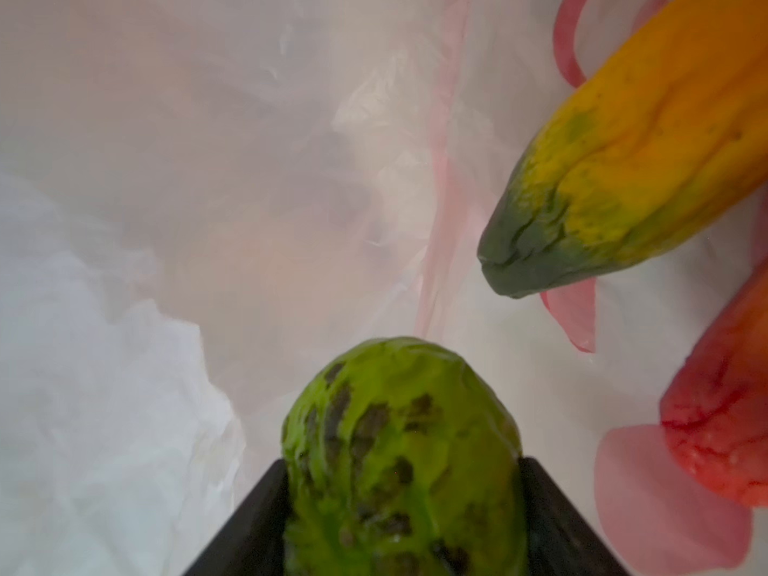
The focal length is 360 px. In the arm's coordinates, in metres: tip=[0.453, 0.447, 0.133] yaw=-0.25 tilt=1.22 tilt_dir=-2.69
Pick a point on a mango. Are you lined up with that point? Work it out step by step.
Mango: at (682, 114)
Going straight down, the gripper lands at: (711, 297)
Gap right in the image ≈ -0.030 m
Gap up in the image ≈ 0.058 m
Image right, in the arm's axes = (cos(yaw), sin(yaw)) = (cos(-0.25), sin(-0.25)) = (0.969, -0.247)
Image up, in the arm's axes = (-sin(yaw), cos(yaw)) = (0.247, 0.969)
Move = gap right * image right + gap up * image up = -0.030 * (0.969, -0.247) + 0.058 * (0.247, 0.969) = (-0.015, 0.064) m
Goal = tip + move = (0.453, 0.447) + (-0.015, 0.064) = (0.438, 0.511) m
Length of the move = sqrt((-0.015)^2 + 0.064^2) = 0.066 m
Lined up (within 0.02 m)? 0.066 >= 0.02, so no
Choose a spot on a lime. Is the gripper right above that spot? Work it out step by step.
Lime: at (402, 460)
Going straight down, the gripper lands at: (711, 297)
Gap right in the image ≈ -0.004 m
Gap up in the image ≈ 0.027 m, ignoring height (the point only appears below the landing spot because of the viewpoint)
Image right, in the arm's axes = (cos(yaw), sin(yaw)) = (cos(-0.25), sin(-0.25)) = (0.969, -0.247)
Image up, in the arm's axes = (-sin(yaw), cos(yaw)) = (0.247, 0.969)
Move = gap right * image right + gap up * image up = -0.004 * (0.969, -0.247) + 0.027 * (0.247, 0.969) = (0.003, 0.027) m
Goal = tip + move = (0.453, 0.447) + (0.003, 0.027) = (0.456, 0.474) m
Length of the move = sqrt(0.003^2 + 0.027^2) = 0.027 m
Lined up (within 0.02 m)? 0.027 >= 0.02, so no
